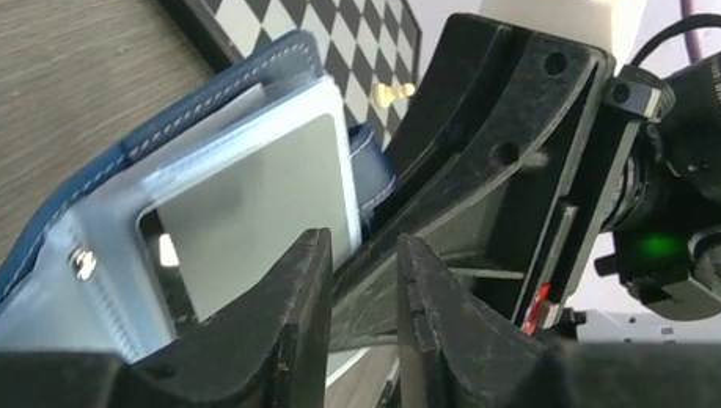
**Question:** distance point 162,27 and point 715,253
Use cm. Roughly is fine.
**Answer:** 31 cm

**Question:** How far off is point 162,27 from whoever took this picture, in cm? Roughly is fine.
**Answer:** 37 cm

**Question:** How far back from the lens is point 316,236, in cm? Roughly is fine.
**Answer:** 14 cm

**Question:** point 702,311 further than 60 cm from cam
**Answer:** No

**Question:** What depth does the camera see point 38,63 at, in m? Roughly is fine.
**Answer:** 0.29 m

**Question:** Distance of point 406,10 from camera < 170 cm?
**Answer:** Yes

